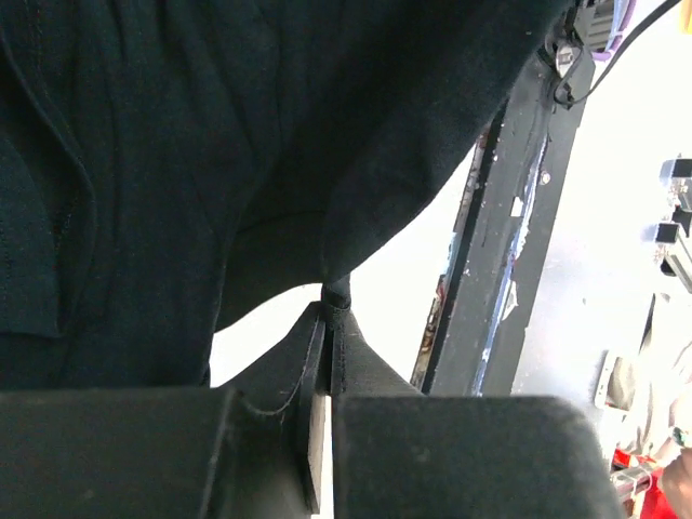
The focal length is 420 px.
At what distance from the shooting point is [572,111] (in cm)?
38.9

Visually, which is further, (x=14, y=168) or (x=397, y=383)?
(x=14, y=168)

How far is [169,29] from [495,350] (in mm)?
323

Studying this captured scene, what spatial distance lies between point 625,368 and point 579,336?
0.22m

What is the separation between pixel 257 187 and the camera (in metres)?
0.16

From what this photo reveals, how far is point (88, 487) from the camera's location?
3.0cm

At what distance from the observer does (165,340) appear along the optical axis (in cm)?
14.3

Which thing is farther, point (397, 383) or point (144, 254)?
point (144, 254)

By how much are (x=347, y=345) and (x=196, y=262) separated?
7.6cm

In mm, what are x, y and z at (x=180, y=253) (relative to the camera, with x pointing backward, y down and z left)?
(-147, -4, 59)

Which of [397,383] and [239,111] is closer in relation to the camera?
[397,383]

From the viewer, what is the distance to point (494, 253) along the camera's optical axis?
337 millimetres

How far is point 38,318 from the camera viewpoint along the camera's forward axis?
11.8 centimetres

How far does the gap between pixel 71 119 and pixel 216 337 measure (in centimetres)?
9.7

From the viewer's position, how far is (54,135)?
0.389 ft

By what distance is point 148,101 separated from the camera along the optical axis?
140mm

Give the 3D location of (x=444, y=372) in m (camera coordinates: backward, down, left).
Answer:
(-0.316, 0.081, -0.072)

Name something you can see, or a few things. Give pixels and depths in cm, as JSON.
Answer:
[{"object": "underwear", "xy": [217, 141], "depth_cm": 15.2}]
